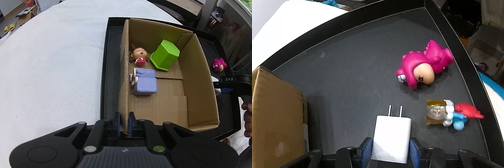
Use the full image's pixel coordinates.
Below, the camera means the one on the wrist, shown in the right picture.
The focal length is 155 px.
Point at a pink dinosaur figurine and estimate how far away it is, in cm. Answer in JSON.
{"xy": [423, 66], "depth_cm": 14.8}
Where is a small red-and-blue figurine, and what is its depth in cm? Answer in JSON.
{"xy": [455, 114], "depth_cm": 13.2}
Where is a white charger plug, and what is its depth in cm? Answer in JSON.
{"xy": [392, 135], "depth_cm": 12.9}
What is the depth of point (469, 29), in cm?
44.3
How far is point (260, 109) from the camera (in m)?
0.105
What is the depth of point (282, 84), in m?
0.141
